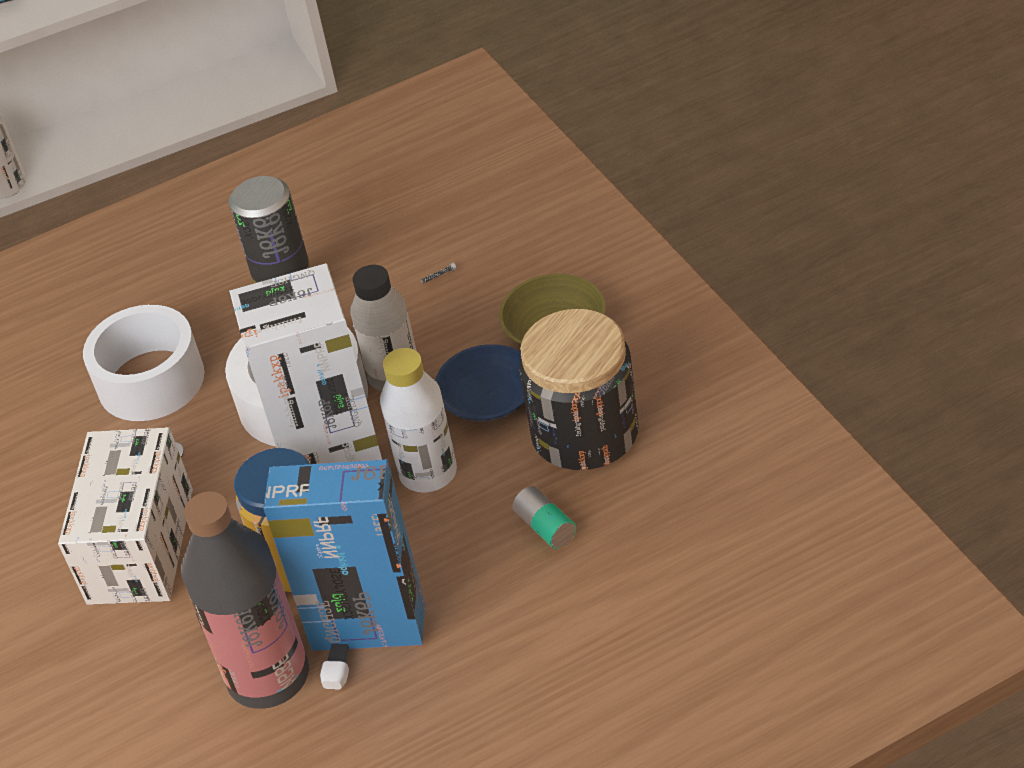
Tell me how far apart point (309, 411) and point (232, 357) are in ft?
0.583

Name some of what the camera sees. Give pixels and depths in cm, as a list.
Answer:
- bottle [416,423]: 149.2 cm
- box [346,553]: 136.6 cm

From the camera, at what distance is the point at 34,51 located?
3220 mm

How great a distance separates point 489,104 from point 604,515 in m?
0.550

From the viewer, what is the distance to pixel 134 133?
3276 millimetres

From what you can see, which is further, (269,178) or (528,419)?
(269,178)

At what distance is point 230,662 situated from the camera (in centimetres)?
138.4

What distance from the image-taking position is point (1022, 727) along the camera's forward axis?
89.66 inches

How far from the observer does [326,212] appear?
1811 mm

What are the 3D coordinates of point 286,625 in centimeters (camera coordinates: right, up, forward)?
(-16.4, -17.6, 138.6)

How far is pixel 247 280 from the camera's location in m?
1.758

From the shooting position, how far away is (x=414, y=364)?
147.2 cm

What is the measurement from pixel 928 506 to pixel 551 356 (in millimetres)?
1173

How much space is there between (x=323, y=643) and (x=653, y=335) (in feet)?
1.338

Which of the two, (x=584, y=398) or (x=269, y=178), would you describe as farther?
(x=269, y=178)

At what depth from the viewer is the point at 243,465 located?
1.449 metres

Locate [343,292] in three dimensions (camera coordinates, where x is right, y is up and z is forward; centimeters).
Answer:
(-15.3, 8.3, 173.0)

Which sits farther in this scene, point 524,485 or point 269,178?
point 269,178
